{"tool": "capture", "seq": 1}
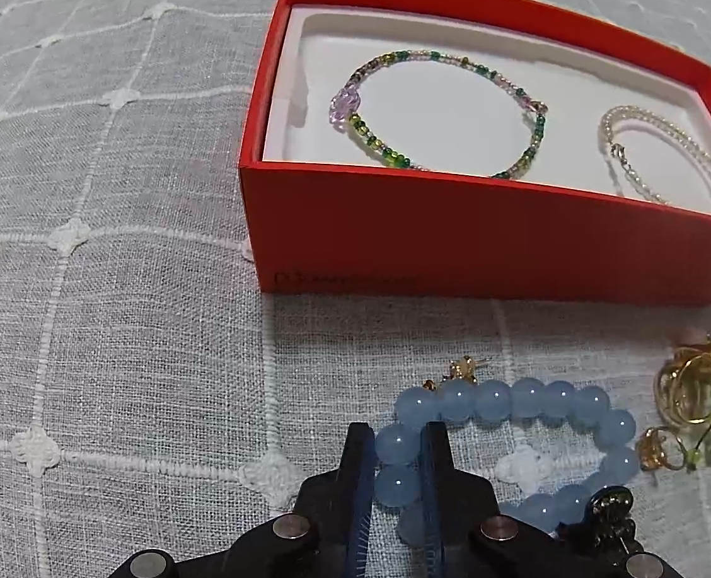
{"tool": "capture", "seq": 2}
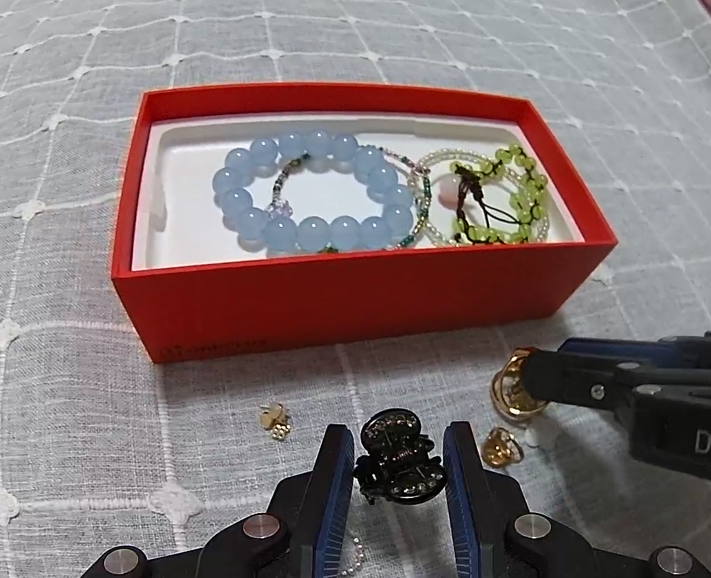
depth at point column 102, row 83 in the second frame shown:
9.8 inches
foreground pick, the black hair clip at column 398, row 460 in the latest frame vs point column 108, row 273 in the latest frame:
the black hair clip at column 398, row 460 in the latest frame
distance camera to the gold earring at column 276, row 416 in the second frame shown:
6.0 inches
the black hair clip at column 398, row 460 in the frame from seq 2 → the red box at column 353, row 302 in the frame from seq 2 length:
2.4 inches
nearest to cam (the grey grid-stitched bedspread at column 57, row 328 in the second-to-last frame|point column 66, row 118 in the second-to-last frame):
the grey grid-stitched bedspread at column 57, row 328 in the second-to-last frame
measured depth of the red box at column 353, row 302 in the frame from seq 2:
6.1 inches
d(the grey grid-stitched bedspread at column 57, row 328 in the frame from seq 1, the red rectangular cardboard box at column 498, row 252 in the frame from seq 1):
4.8 inches
